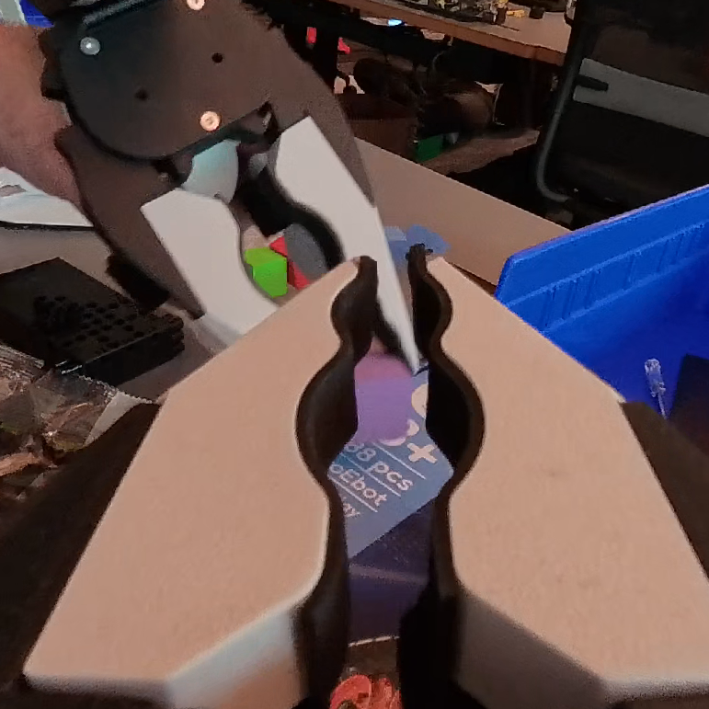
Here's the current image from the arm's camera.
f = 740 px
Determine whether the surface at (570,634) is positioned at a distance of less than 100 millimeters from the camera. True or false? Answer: True.
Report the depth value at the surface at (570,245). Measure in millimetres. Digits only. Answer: 392
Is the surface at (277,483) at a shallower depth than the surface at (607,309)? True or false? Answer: True.
